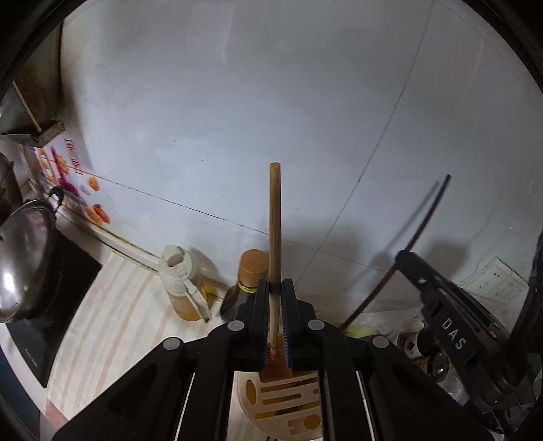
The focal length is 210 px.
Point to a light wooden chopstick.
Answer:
(275,221)

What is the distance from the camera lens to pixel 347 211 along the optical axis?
0.193 metres

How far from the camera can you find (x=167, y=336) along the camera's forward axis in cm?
32.3

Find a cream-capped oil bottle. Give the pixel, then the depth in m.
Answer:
(183, 282), 0.251 m

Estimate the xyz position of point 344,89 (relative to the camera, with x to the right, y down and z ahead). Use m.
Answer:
(0.050, -0.099, 0.116)

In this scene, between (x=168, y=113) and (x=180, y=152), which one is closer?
(x=168, y=113)

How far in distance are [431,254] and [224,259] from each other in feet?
0.963

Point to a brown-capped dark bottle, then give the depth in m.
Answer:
(253, 271), 0.204 m

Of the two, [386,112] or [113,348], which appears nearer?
[386,112]

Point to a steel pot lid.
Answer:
(27, 258)

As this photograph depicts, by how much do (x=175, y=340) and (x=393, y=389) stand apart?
78 mm

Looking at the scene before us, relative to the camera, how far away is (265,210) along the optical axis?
0.720 ft

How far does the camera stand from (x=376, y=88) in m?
0.107

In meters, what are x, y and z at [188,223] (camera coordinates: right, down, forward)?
(-0.118, -0.010, 0.271)

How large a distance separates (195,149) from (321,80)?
132 mm

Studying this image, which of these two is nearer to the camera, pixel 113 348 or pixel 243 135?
pixel 243 135

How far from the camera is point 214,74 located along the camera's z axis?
12.6 centimetres

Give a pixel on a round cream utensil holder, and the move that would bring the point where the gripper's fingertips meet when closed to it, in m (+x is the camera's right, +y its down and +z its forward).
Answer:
[292,404], offset (0.019, 0.137, 0.021)

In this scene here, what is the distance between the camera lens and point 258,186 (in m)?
0.199

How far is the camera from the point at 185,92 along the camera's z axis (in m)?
0.140

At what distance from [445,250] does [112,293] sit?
23.32 inches

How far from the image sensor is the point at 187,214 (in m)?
0.259
